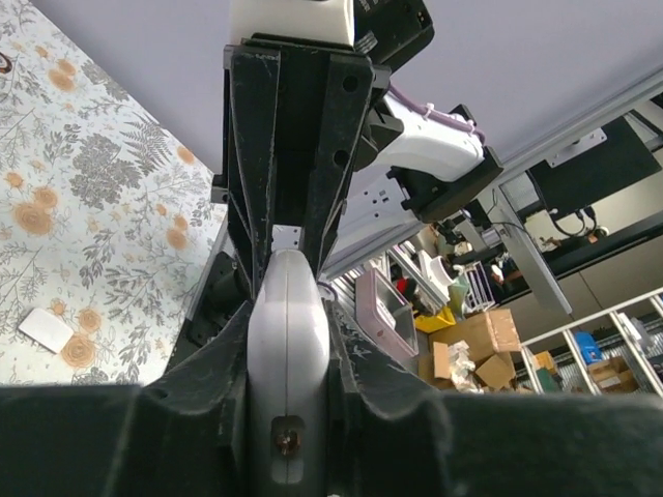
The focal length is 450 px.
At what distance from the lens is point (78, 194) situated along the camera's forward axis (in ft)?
1.930

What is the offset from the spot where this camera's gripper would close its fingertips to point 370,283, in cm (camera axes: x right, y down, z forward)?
(10.9, 6.9, 100.3)

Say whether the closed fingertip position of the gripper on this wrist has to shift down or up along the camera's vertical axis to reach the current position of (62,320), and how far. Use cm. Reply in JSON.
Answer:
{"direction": "down", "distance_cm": 6.1}

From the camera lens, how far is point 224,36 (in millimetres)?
755

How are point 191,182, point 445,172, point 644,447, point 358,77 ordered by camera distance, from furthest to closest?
1. point 191,182
2. point 445,172
3. point 358,77
4. point 644,447

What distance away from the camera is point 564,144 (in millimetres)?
849

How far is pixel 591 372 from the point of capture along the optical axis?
12.806ft

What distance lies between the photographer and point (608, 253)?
4491 millimetres

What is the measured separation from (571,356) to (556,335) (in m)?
0.224

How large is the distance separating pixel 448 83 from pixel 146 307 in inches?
24.57

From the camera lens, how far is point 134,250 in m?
0.620

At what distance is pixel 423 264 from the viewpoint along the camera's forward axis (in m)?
1.541

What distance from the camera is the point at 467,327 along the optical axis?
3.342 m

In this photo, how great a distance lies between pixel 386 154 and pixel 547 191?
27.59 inches

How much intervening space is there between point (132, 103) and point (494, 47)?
0.639 m

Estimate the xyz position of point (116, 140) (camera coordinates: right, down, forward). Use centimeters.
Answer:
(-35.1, -17.7, 70.4)

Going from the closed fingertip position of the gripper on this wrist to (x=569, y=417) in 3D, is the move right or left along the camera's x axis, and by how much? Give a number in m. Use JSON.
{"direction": "right", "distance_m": 0.029}

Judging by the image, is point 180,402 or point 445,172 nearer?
point 180,402

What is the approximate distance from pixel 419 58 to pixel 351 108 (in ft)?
2.115

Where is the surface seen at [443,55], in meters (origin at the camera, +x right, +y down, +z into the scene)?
(0.190, -0.329, 0.771)

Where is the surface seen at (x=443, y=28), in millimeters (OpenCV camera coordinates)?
(184, -363, 746)

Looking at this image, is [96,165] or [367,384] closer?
[367,384]

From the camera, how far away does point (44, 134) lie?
59.1 cm

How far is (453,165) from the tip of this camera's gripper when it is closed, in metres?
0.393

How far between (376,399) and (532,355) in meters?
4.790

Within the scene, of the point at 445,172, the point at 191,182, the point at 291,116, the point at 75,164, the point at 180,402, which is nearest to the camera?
the point at 180,402

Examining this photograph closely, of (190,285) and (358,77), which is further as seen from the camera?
(190,285)
